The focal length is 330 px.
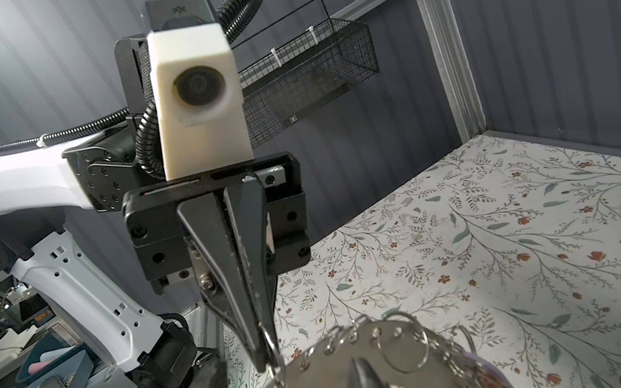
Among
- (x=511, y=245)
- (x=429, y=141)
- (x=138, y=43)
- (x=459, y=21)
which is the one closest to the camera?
(x=138, y=43)

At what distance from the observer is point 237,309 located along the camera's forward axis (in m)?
0.132

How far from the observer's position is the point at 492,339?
0.402 metres

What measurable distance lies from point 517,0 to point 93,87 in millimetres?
801

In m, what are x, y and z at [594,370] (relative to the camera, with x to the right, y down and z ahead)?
(0.270, 0.157, 0.337)

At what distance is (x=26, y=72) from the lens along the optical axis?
576mm

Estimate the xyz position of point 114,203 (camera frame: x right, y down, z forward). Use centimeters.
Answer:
(-16.7, 0.8, 26.8)

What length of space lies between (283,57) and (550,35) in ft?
1.551

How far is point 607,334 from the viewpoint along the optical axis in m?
0.356

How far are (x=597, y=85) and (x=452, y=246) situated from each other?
33.8 centimetres

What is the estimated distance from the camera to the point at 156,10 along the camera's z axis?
130 millimetres

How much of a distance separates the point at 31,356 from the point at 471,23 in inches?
52.52

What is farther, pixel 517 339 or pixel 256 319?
pixel 517 339

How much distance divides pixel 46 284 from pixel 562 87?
0.859m

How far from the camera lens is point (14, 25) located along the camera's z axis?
553 millimetres

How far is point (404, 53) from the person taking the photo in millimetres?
777

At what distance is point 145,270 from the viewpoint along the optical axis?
0.181 meters

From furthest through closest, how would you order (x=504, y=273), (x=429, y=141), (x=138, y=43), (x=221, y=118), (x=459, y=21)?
(x=429, y=141) > (x=459, y=21) > (x=504, y=273) > (x=138, y=43) > (x=221, y=118)

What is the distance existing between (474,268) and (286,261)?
0.387m

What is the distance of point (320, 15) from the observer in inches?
27.31

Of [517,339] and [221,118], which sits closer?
[221,118]

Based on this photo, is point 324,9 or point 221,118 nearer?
point 221,118

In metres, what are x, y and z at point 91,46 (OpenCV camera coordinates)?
(-0.420, -0.266, 0.596)
